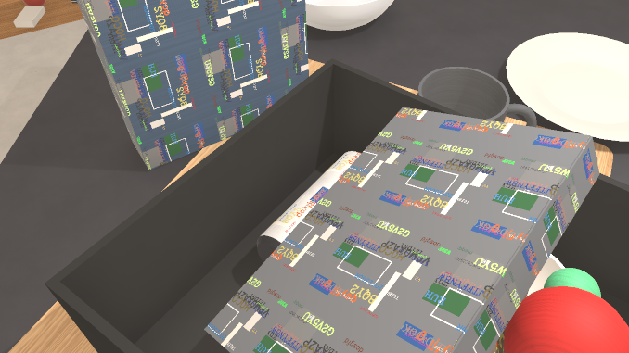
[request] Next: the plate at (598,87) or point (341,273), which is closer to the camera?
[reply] Point (341,273).
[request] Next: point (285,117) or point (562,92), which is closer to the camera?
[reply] Point (285,117).
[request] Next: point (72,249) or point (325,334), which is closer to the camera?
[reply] Point (325,334).
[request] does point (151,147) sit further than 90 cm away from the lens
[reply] No.
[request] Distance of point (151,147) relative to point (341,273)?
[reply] 30.9 cm.
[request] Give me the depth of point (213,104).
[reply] 55.4 cm.
